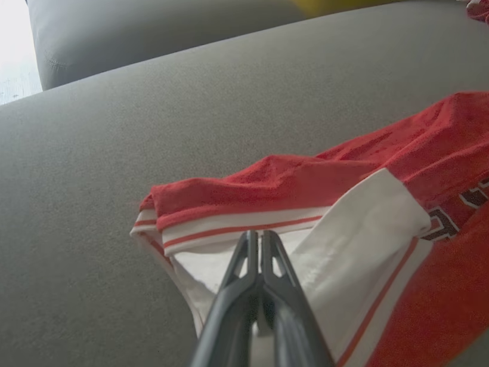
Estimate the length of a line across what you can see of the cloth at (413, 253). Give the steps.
Real span ≈ 17.4 cm
Endpoints: (375, 131), (447, 362)
Span in the image = sqrt((447 - 375)^2 + (362 - 131)^2) = 242 px
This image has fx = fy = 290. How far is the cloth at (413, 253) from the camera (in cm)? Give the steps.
Depth = focal length * real span / span in the image = 290 * 17.4 / 242 = 20.9 cm
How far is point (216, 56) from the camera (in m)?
0.373
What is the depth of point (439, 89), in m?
0.304
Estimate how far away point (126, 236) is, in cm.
20.0
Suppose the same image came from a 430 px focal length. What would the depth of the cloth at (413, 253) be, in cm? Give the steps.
Depth = focal length * real span / span in the image = 430 * 17.4 / 242 = 30.9 cm
